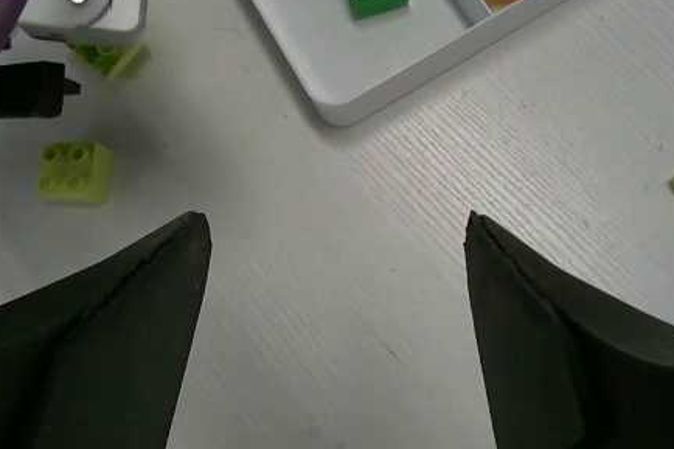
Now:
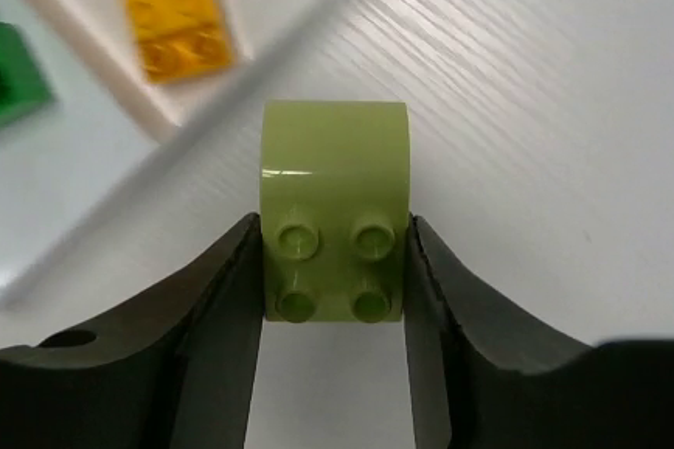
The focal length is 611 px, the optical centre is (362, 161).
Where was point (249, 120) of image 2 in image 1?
[535, 37]
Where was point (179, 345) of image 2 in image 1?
on the gripper
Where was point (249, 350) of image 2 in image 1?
on the gripper
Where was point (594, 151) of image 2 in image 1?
out of view
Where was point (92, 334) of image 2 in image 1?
on the gripper
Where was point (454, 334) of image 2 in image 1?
on the gripper
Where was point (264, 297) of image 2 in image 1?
on the gripper
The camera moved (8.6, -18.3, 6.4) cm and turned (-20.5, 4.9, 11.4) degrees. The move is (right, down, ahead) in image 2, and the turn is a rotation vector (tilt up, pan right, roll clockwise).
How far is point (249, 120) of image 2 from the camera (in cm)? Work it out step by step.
Same point in image 1: (535, 37)
Lens distortion: small
Without the rotation = (535, 37) rotated by (20.5, -4.9, -11.4) degrees = (447, -247)
Parallax in y = -247 - 120 = -367 px
Pixels from centre = -247 - 161 = -408 px
Depth = (focal length * move down - pixels from centre * move ahead) / parallax = (611 * (-18.3) - (-408) * 6.4) / (-367) = (-11181.3 - (-2611.2)) / (-367) = -8570.1 / (-367) = 23.4 cm
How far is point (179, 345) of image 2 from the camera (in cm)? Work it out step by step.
Same point in image 1: it moves with the camera, so can't triangulate
Depth ≈ 7.5 cm
